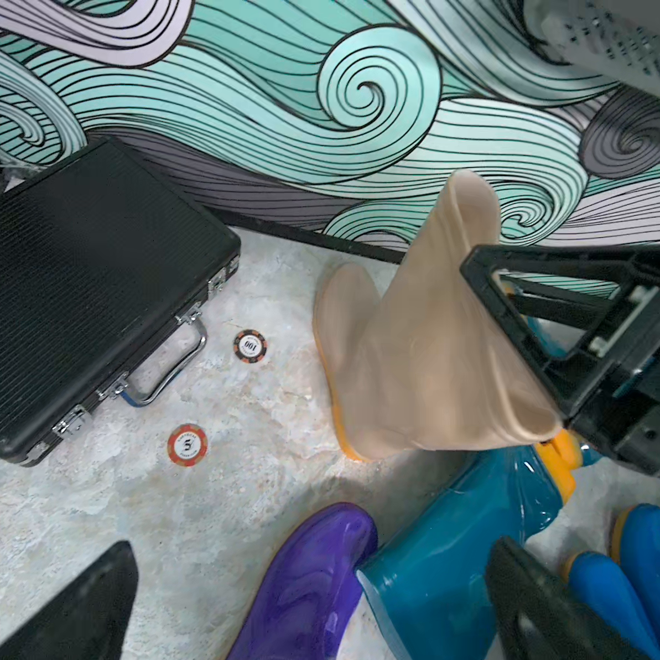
<question>If a cover slid in from the right edge of the image, would the beige boot be hidden before or after the red chip @ column 188, row 443?
[A] before
[B] after</question>
<answer>[A]</answer>
<question>For a time-of-flight sensor at the lens, would the beige boot or the red chip @ column 188, row 443 return its echo later? Select the red chip @ column 188, row 443 or the beige boot.
[A] the beige boot
[B] the red chip</question>
<answer>[B]</answer>
<question>If you packed items into a bag while scanning the picture left to right, would the beige boot go in after the red chip @ column 188, row 443?
[A] no
[B] yes</question>
<answer>[B]</answer>
<question>A helper must lay a rope straight from the camera to one object. Which requires the longest rope, the beige boot or the red chip @ column 188, row 443?
[A] the red chip
[B] the beige boot</question>
<answer>[A]</answer>
